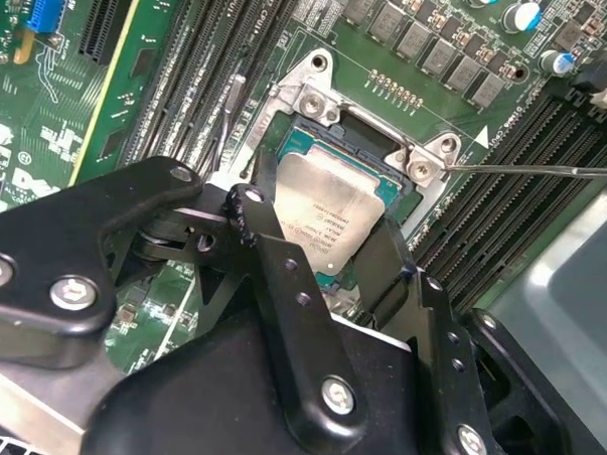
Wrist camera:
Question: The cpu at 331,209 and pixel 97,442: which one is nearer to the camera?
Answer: Pixel 97,442

